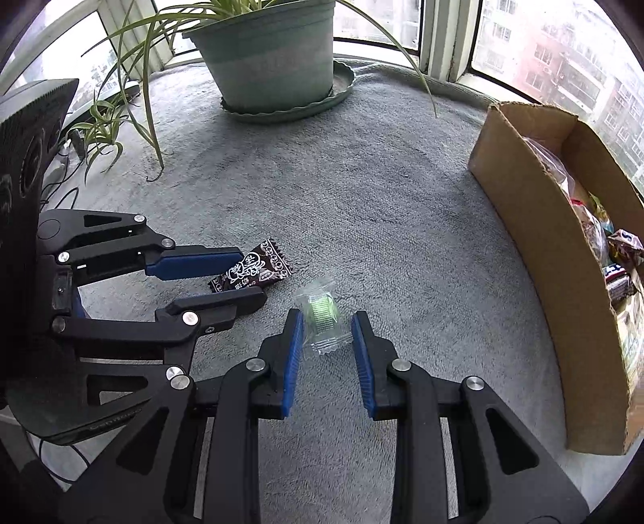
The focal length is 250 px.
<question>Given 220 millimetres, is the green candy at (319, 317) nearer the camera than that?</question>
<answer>Yes.</answer>
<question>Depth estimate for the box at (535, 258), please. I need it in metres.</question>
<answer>0.114 metres.</answer>
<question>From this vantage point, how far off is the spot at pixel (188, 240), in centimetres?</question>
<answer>16.2 centimetres.</answer>
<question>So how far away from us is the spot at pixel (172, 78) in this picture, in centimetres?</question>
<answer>35.9 centimetres.</answer>
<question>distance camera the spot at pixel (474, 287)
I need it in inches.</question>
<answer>5.0 inches.</answer>
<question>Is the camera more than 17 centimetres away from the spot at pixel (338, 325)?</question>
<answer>No.</answer>
